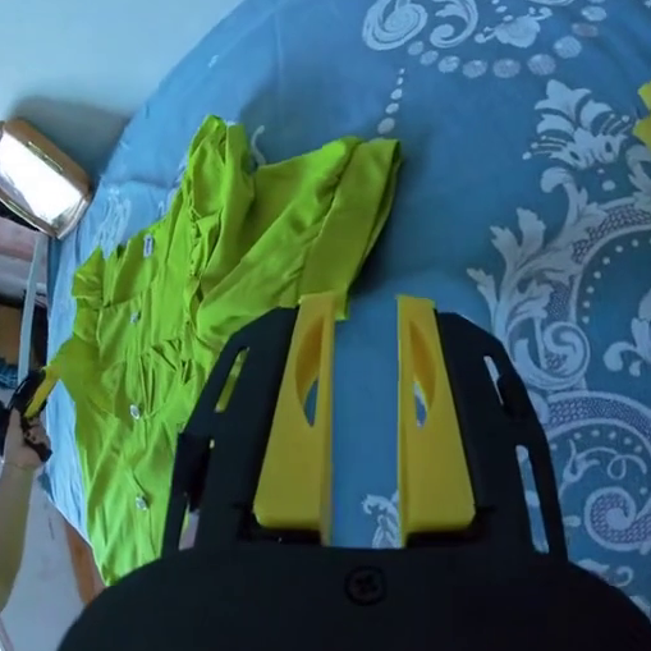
### What depth does the camera see the point at (627,56) at?
a) 11.7 cm
b) 5.3 cm
c) 7.9 cm
d) 3.6 cm
a

### I want to know how far the point at (476,487) is from the point at (273,234).
a) 21.5 cm
b) 45.1 cm
c) 10.2 cm
a

### How distant is the point at (604,143) from the point at (526,105)?
a) 5.1 cm
b) 2.3 cm
c) 1.1 cm
a

### distance camera the point at (211,211)
a) 15.3 cm
b) 69.3 cm
c) 32.5 cm
c

### Let me know the depth of the point at (476,487).
a) 6.2 cm
b) 4.1 cm
c) 9.4 cm
a

### please estimate depth for the point at (604,143)
a) 5.9 cm
b) 28.1 cm
c) 61.3 cm
d) 12.9 cm
d

### How far does the camera sit from the point at (221,100)?
a) 15.0 cm
b) 38.8 cm
c) 24.1 cm
d) 9.4 cm
b

